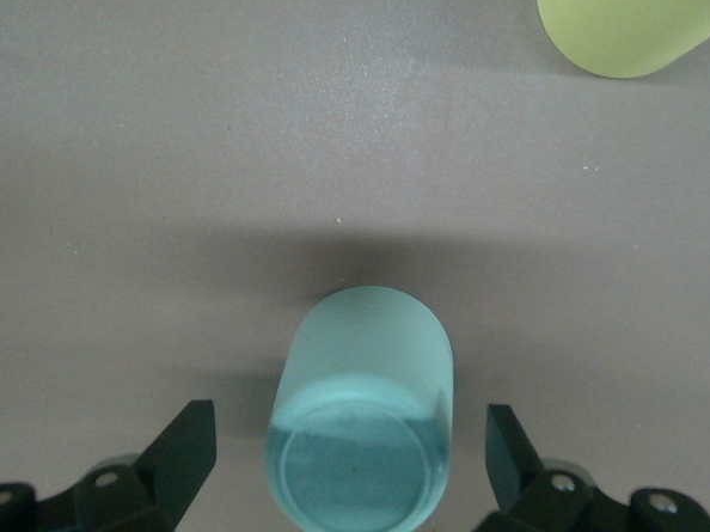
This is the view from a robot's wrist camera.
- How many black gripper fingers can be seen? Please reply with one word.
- Two
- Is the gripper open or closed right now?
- The gripper is open, with its two black fingers spread apart.
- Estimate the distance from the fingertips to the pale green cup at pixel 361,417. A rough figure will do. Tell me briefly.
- Roughly 35 mm.
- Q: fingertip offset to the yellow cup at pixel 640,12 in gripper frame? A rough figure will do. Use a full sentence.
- You'd move 94 mm to the right, 137 mm up and 1 mm forward.
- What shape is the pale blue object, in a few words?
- A cylinder with rounded edges
